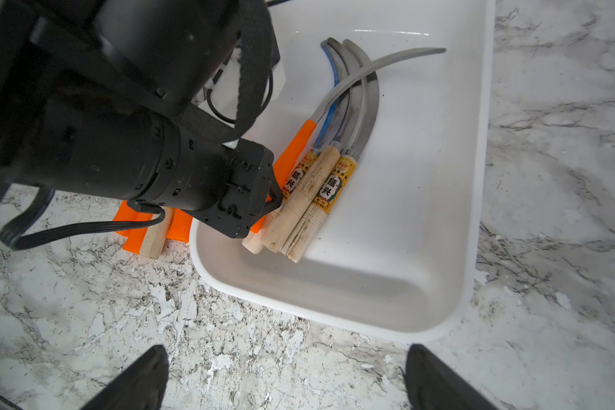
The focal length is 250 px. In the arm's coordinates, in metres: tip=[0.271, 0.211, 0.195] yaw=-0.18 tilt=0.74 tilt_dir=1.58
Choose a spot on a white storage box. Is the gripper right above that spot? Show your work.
White storage box: at (476, 191)
Where the gripper would land: (305, 322)
Error right in the picture ≈ 0.140 m
Error up in the picture ≈ 0.097 m
Picture right, in the arm's axes = (cos(yaw), sin(yaw)) = (cos(-0.18), sin(-0.18)) = (0.984, -0.179)
Picture up, in the arm's axes = (-sin(yaw), cos(yaw)) = (0.179, 0.984)
Move = error right × picture right + error up × picture up = 0.140 × (0.984, -0.179) + 0.097 × (0.179, 0.984) = (0.155, 0.070) m
Target = tip + move = (0.271, 0.211) + (0.155, 0.070) = (0.426, 0.281) m
Length of the move = √(0.155² + 0.070²) = 0.170 m
Lined up (within 0.02 m)? 0.170 ≥ 0.02, so no
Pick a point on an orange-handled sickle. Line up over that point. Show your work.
Orange-handled sickle: at (298, 143)
Where the gripper would land: (305, 322)
Error right in the picture ≈ -0.008 m
Error up in the picture ≈ 0.184 m
Picture right, in the arm's axes = (cos(yaw), sin(yaw)) = (cos(-0.18), sin(-0.18)) = (0.984, -0.179)
Picture up, in the arm's axes = (-sin(yaw), cos(yaw)) = (0.179, 0.984)
Move = error right × picture right + error up × picture up = -0.008 × (0.984, -0.179) + 0.184 × (0.179, 0.984) = (0.025, 0.182) m
Target = tip + move = (0.271, 0.211) + (0.025, 0.182) = (0.296, 0.393) m
Length of the move = √(0.025² + 0.182²) = 0.184 m
Lined up to begin with (within 0.02 m)? 0.184 ≥ 0.02, so no
